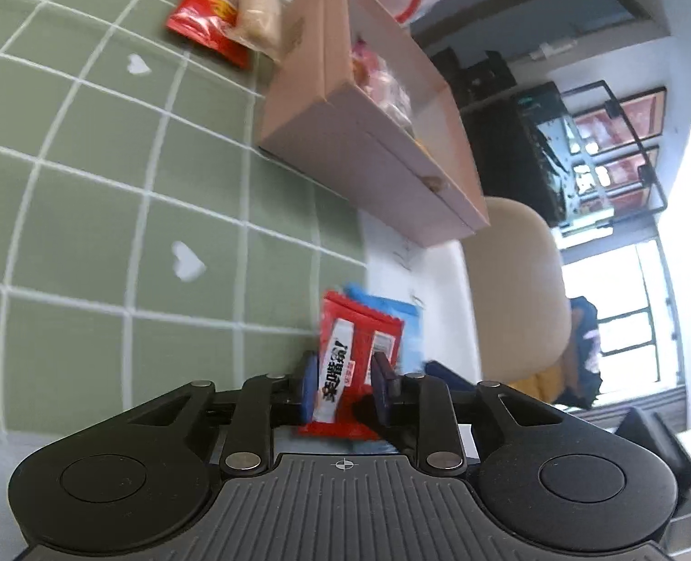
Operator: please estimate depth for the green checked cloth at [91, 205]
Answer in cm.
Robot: about 10.0 cm
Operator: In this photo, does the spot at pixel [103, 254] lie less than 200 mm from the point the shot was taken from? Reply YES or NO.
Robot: YES
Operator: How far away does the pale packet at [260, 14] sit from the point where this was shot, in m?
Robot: about 0.161 m
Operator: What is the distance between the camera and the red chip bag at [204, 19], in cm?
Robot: about 15.0 cm
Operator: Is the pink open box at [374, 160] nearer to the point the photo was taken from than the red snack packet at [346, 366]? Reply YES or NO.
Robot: NO
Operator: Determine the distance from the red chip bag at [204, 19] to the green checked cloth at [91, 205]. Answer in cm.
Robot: about 14.2 cm
